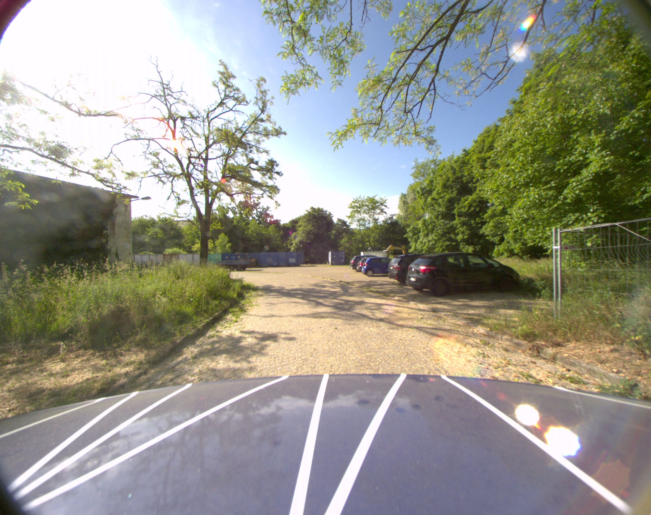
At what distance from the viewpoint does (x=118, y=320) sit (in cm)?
466

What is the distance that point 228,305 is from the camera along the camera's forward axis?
797 cm

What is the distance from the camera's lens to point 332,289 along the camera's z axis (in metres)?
12.3

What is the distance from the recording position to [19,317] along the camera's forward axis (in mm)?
4422

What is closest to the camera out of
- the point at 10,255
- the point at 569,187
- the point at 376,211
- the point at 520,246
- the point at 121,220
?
the point at 10,255

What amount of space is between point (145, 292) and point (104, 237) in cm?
1100

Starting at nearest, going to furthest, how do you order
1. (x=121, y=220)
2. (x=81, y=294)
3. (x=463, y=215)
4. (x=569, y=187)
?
(x=81, y=294), (x=569, y=187), (x=121, y=220), (x=463, y=215)

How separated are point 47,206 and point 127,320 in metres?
10.7

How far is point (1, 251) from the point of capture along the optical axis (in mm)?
8818

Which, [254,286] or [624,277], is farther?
[254,286]

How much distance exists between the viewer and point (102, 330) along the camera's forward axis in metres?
4.31

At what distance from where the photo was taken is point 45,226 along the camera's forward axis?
10312mm

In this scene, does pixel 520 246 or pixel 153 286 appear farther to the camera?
pixel 520 246

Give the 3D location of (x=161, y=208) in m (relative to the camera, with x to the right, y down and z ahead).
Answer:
(-11.26, -3.52, 15.55)

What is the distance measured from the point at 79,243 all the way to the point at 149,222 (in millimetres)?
78278

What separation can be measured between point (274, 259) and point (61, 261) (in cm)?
2933

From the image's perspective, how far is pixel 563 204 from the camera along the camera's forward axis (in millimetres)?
10319

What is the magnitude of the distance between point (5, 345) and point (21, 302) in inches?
62.7

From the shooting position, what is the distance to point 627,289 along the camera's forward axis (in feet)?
19.3

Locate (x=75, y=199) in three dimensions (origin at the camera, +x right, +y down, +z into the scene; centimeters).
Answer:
(-1266, -302, 1153)

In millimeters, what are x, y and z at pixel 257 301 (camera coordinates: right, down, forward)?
(-2818, 1700, 9346)

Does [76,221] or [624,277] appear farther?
[76,221]

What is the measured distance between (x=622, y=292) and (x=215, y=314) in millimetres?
11057
